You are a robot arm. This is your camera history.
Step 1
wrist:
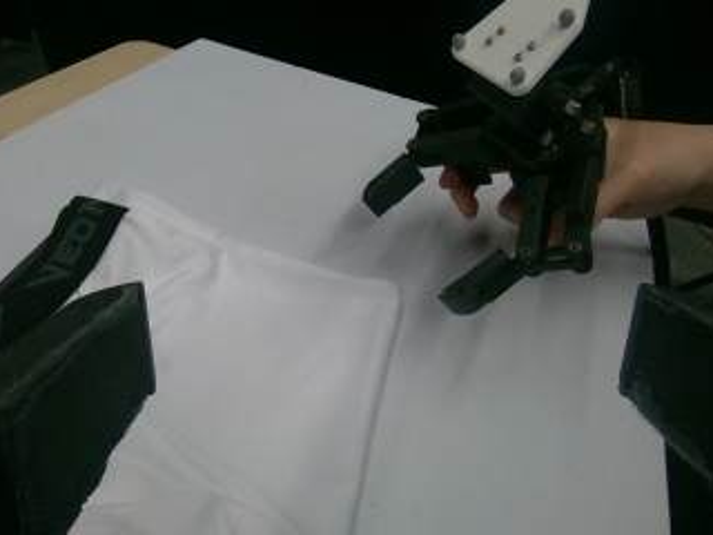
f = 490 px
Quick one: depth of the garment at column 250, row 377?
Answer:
249 mm
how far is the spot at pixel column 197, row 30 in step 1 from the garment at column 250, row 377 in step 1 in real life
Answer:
1406 mm
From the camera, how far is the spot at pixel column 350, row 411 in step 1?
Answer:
243 mm
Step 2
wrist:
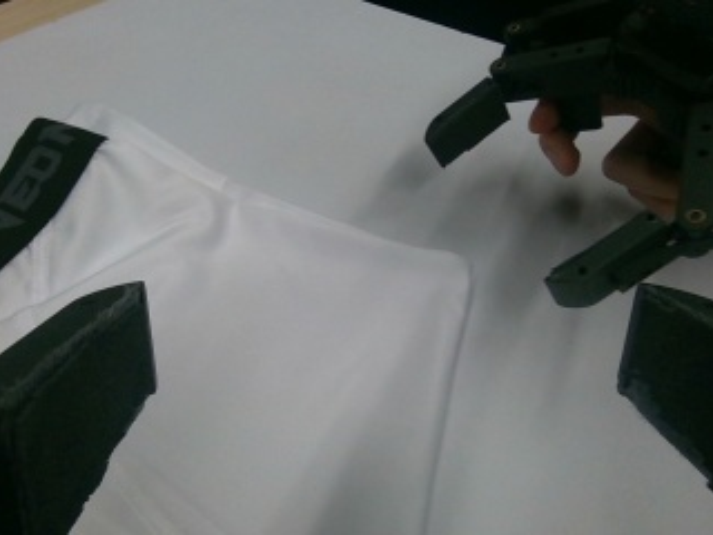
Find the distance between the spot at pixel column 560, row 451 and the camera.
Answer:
179 mm
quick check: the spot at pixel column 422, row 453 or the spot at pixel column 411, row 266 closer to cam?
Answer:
the spot at pixel column 422, row 453
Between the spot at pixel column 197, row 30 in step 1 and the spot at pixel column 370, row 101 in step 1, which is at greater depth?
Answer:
the spot at pixel column 197, row 30 in step 1
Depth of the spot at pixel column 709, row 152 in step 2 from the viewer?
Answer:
158 mm
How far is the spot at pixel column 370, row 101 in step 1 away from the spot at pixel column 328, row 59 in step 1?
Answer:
825 mm
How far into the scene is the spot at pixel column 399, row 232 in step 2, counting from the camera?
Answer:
244 mm
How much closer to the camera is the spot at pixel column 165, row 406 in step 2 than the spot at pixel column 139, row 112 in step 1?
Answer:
269 mm
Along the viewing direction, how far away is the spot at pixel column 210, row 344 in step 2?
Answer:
180 mm
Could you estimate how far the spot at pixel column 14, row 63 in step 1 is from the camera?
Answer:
1801 mm
